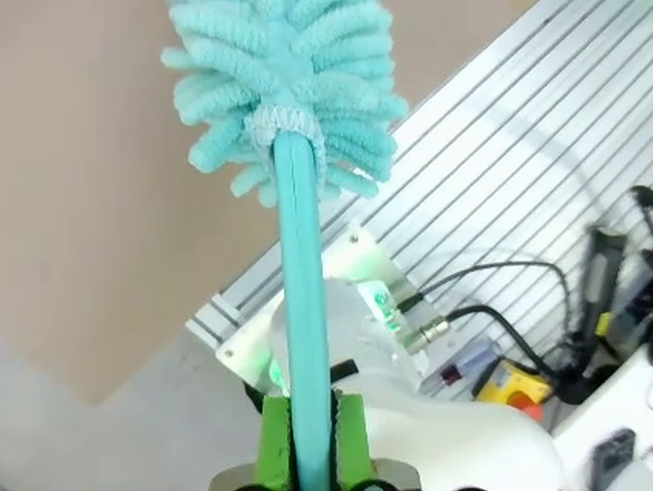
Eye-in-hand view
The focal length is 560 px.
Input: What distance separates point (119, 400) from the camera?
Output: 151.1 cm
Input: Point (257, 274) is how far from the camera?
Output: 67.1 cm
Input: Can you tell if point (53, 30) is more than 30 cm away from the camera?
Output: yes
Input: Given 49 cm, is point (230, 320) nearer the camera than that?
Output: no
